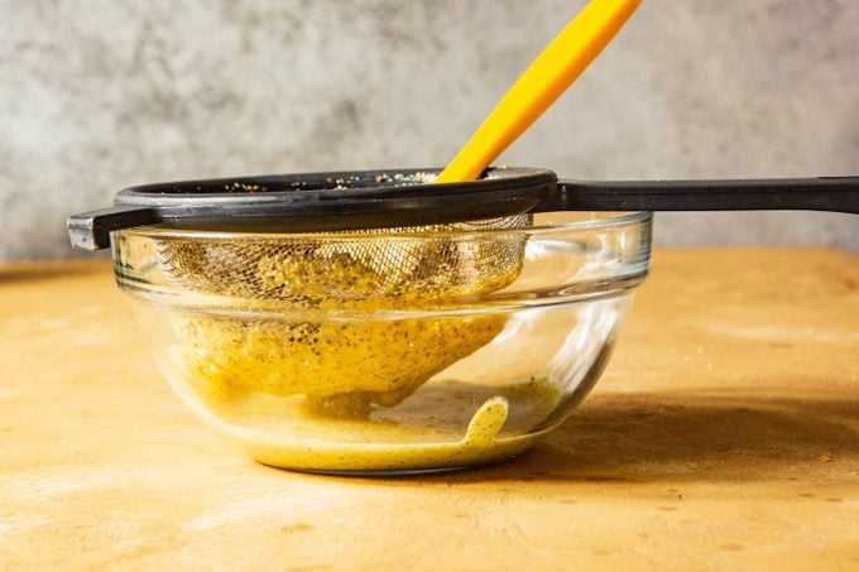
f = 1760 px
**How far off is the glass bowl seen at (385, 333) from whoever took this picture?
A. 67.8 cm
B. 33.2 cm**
A

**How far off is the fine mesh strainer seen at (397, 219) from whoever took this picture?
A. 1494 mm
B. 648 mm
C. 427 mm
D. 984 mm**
B

